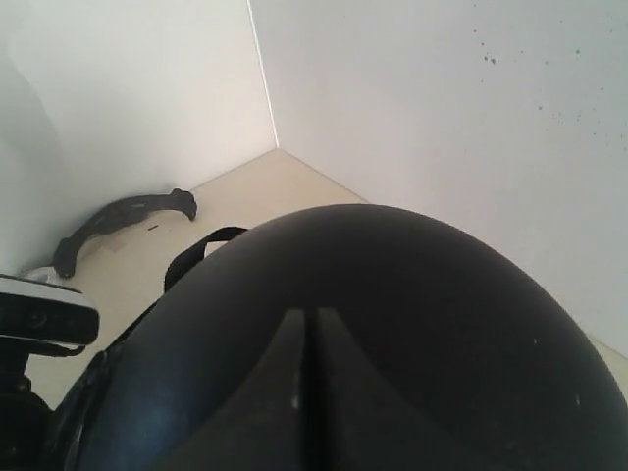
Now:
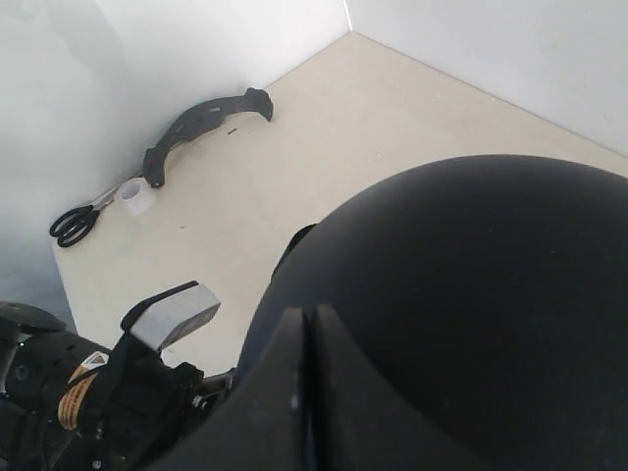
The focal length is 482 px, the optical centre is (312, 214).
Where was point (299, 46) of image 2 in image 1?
[227, 156]
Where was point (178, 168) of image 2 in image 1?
[90, 260]
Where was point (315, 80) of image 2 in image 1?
[239, 188]
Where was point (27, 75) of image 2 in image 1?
out of view
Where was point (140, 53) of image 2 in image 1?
[71, 148]
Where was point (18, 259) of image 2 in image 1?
out of view
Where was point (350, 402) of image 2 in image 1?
on the gripper
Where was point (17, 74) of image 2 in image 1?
out of view
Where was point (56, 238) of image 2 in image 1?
out of view
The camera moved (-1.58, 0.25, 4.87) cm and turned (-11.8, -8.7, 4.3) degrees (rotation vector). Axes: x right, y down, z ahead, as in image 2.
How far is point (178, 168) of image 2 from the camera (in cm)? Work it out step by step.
Match in image 1: (90, 260)
Lens distortion: small
Without the rotation = (90, 260) rotated by (11.8, 8.7, -4.3) degrees = (174, 173)
Disparity in y = 173 − 168 = 5 px, too small to triangulate
Estimated depth ≈ 80.1 cm
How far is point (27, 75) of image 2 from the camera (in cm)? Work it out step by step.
Match in image 1: out of view, so can't triangulate
Estimated depth ≈ 65.9 cm
